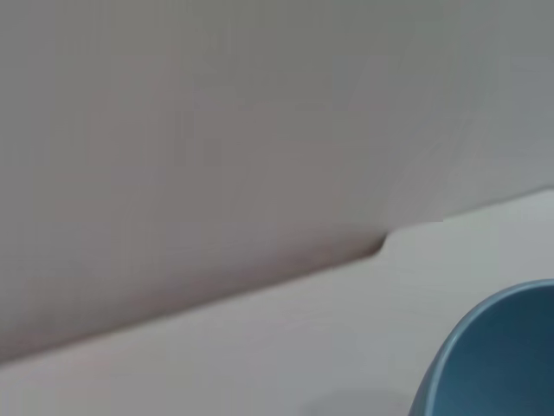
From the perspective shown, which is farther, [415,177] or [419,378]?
[415,177]

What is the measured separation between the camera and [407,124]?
424 millimetres

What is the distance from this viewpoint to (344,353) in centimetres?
36.1

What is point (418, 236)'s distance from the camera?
1.672 ft

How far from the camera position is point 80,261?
326 mm

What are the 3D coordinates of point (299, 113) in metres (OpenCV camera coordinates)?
(0.019, -0.064, 0.352)

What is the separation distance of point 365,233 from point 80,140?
28.9 cm

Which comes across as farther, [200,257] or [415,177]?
[415,177]

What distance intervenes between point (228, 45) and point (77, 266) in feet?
0.532

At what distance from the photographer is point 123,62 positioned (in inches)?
10.44

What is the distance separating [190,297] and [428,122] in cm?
24.0

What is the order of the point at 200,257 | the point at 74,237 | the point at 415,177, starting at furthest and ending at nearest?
the point at 415,177, the point at 200,257, the point at 74,237

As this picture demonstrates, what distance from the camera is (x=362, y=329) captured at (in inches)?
15.11

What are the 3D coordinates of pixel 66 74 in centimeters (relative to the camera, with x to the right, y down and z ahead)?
(-9.8, -6.5, 25.4)

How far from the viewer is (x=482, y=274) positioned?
1.553 ft

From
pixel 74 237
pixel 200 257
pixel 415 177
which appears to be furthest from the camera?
pixel 415 177

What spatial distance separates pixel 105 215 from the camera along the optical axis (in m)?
0.316

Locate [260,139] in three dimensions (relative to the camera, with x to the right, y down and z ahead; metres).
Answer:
(-0.007, -0.046, 0.347)

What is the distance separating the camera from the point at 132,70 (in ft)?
0.885

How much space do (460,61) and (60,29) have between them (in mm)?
298

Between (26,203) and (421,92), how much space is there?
29.0cm

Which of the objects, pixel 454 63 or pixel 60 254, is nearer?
pixel 60 254

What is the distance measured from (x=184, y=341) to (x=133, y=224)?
83mm
